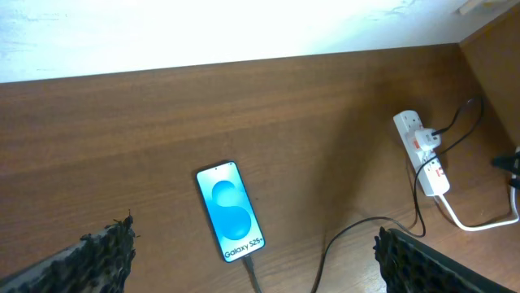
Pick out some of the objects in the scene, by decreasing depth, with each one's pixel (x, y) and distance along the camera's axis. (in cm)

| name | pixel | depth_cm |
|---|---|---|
| white power strip | [432, 179] | 59.8 |
| white plug adapter | [422, 140] | 58.2 |
| smartphone | [238, 233] | 44.3 |
| black cable | [248, 260] | 44.0 |

